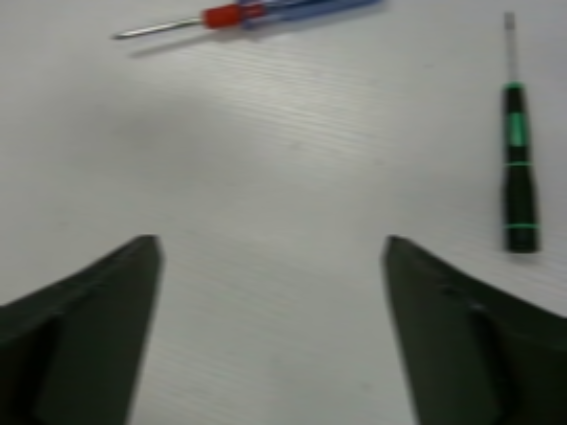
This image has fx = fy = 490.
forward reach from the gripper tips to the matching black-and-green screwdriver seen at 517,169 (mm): 97
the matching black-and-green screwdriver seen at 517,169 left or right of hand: right
